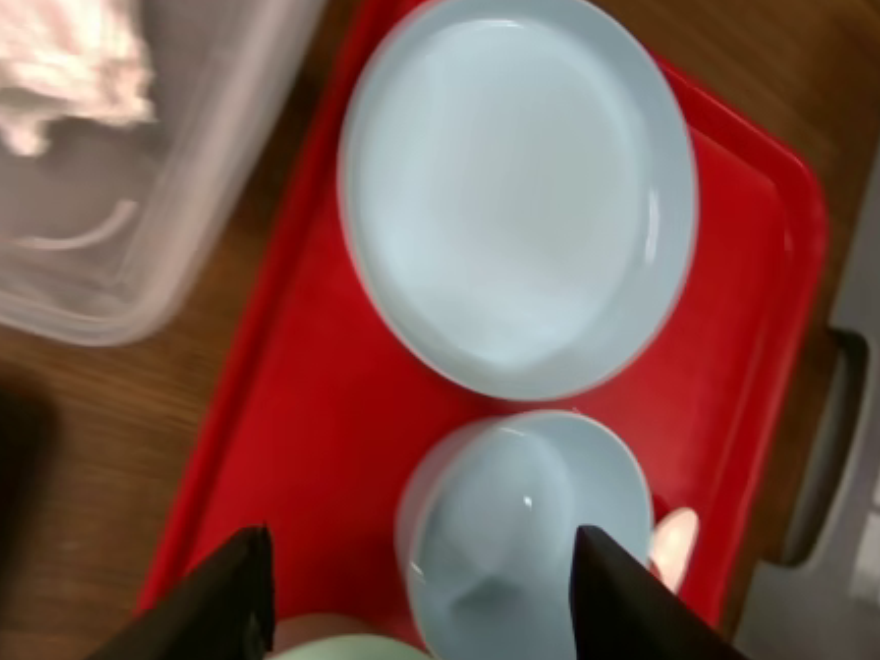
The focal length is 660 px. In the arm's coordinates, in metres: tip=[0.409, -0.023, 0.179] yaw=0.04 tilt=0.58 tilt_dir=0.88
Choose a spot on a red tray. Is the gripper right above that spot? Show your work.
Red tray: at (333, 412)
Going straight down, the gripper lands at: (238, 395)
Error right in the image: about 0.041 m
Error up in the image: about -0.010 m
Image right, in the arm's axes = (cos(yaw), sin(yaw)) = (cos(0.04), sin(0.04)) = (0.999, 0.040)
Image up, in the arm's axes = (-sin(yaw), cos(yaw)) = (-0.040, 0.999)
Move = error right * image right + error up * image up = 0.041 * (0.999, 0.040) + (-0.010) * (-0.040, 0.999) = (0.041, -0.008) m
Goal = tip + move = (0.409, -0.023) + (0.041, -0.008) = (0.450, -0.031) m
Length of the move = sqrt(0.041^2 + (-0.008)^2) = 0.042 m
Lined up (within 0.02 m)? 0.042 >= 0.02, so no
